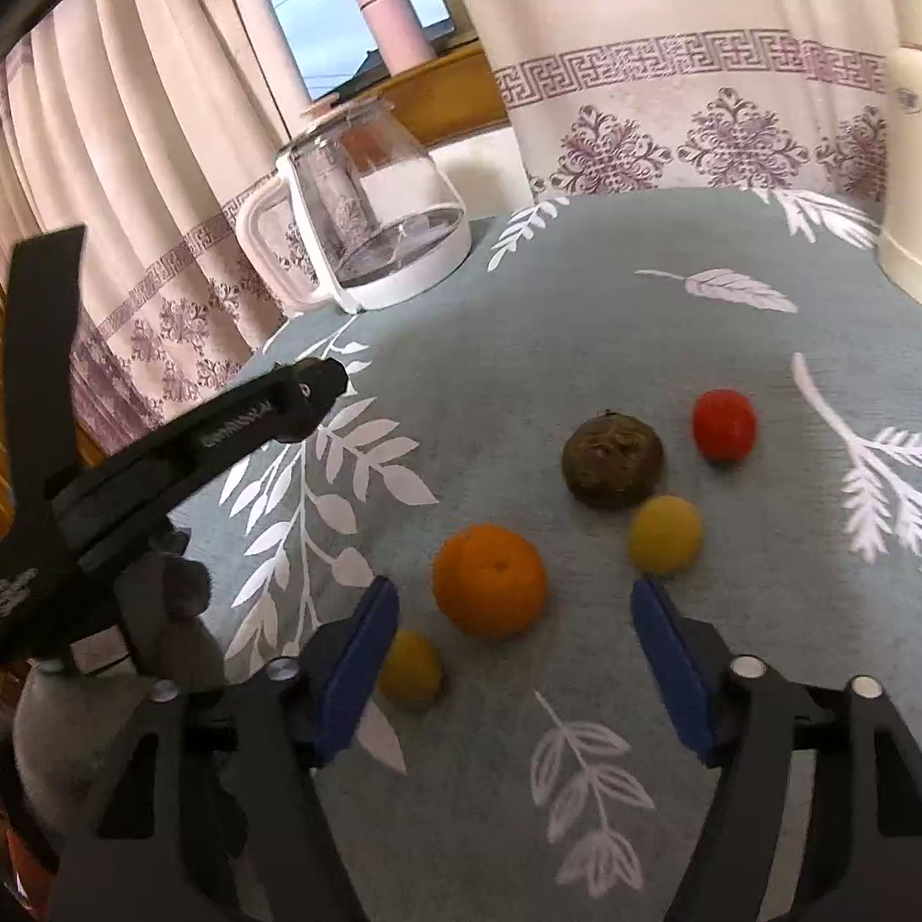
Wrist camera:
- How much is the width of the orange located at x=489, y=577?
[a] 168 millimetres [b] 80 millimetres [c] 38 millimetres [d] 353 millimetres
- [c] 38 millimetres
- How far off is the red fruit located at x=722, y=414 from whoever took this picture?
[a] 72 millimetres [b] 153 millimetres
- [b] 153 millimetres
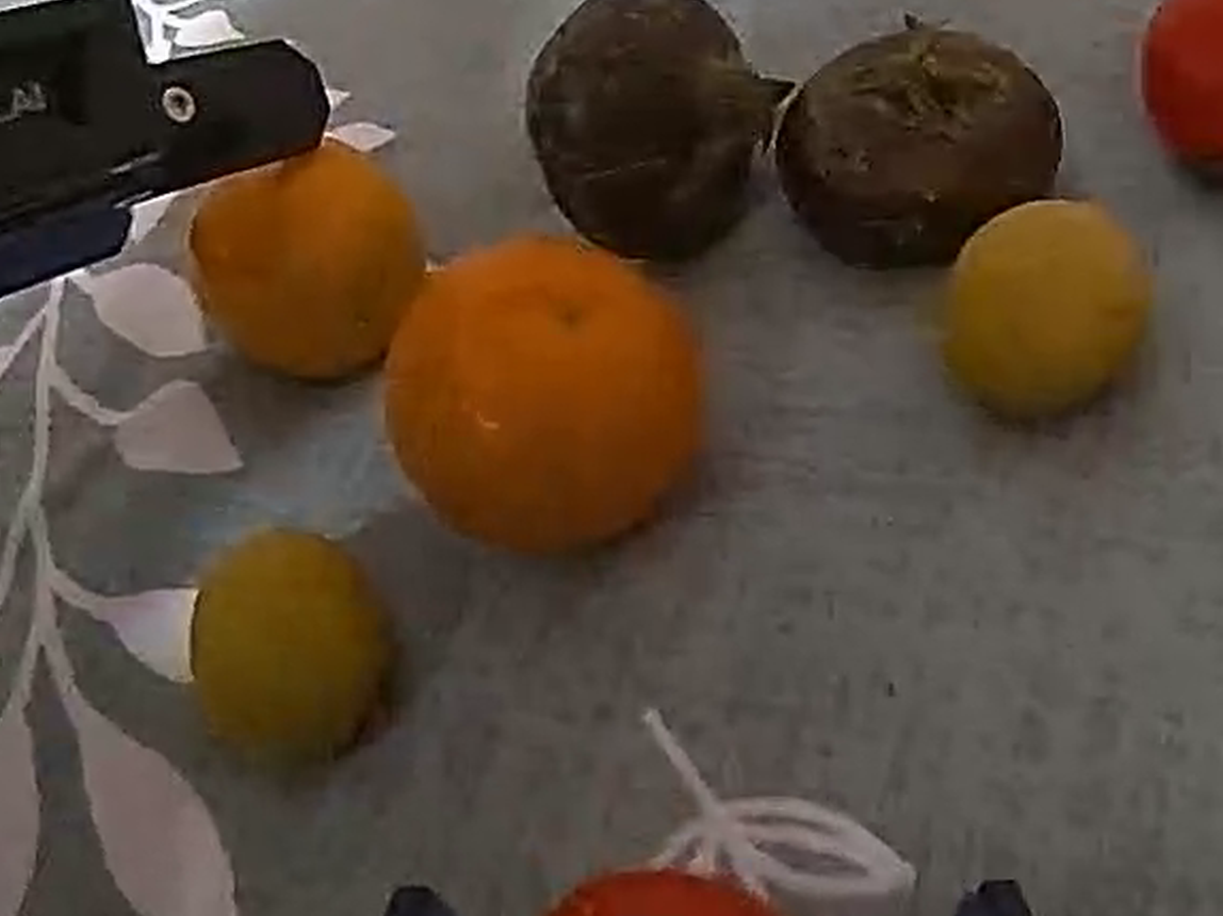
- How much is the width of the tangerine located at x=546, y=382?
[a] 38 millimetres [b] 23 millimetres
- [a] 38 millimetres
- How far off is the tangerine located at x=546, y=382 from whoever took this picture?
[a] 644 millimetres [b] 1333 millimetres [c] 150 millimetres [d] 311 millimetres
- [c] 150 millimetres
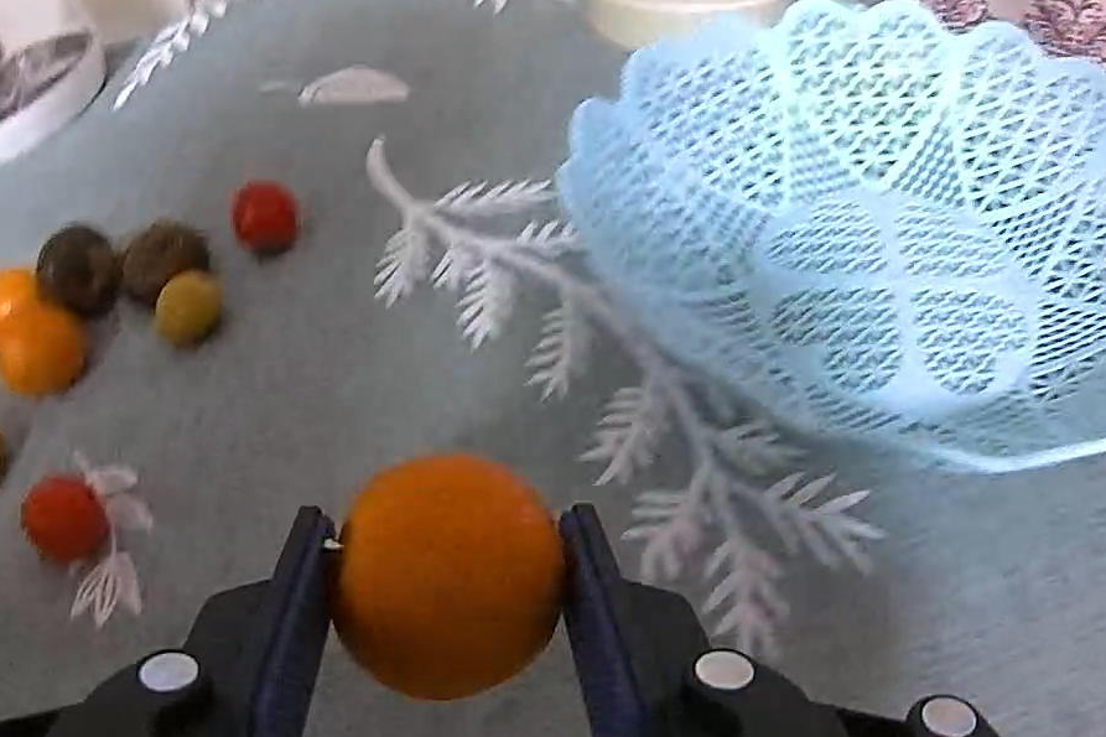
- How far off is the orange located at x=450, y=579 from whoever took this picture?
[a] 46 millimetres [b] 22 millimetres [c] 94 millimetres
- [c] 94 millimetres
